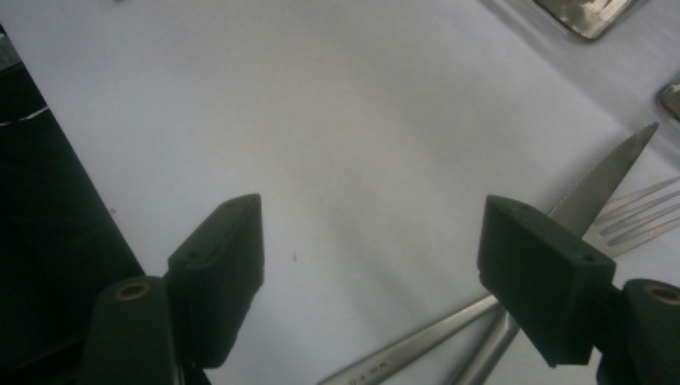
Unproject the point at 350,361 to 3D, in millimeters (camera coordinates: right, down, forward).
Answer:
(5, 77, 158)

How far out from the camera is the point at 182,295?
67 millimetres

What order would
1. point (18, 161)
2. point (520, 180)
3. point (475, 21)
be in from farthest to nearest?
point (18, 161), point (475, 21), point (520, 180)

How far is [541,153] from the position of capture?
0.184 m

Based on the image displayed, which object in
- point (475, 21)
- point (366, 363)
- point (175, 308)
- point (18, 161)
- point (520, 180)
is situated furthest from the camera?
point (18, 161)

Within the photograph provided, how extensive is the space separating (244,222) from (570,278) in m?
0.070

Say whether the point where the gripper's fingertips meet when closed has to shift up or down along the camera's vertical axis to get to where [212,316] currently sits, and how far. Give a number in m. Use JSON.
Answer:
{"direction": "down", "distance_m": 0.018}

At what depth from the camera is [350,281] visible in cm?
16.7

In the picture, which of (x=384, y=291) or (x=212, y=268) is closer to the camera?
(x=212, y=268)

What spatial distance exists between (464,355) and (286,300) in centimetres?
8.5

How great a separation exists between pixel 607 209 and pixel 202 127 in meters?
0.215

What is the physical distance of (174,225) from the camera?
176 millimetres

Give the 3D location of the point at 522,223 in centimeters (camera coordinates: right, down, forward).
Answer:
(4.2, 0.7, 7.9)

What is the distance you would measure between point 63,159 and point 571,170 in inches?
12.36

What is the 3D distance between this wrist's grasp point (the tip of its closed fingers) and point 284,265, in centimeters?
7.3

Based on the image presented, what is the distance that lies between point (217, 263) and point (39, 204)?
9.20 inches

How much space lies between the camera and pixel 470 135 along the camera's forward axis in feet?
0.614

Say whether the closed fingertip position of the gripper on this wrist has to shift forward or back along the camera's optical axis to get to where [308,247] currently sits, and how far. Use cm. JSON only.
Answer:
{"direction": "forward", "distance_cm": 6.0}

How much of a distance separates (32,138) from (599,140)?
0.355 meters

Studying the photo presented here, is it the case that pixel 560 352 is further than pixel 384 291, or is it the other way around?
pixel 384 291

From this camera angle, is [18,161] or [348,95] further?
[18,161]

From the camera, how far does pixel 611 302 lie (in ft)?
0.212

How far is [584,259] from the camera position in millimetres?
66

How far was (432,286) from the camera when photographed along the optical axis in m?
0.166

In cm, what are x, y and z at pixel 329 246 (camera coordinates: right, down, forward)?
(-0.5, 2.6, 17.2)

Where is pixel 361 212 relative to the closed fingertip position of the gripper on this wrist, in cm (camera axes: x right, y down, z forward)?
(0.2, 0.4, 6.4)

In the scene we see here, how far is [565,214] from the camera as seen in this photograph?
0.163 metres
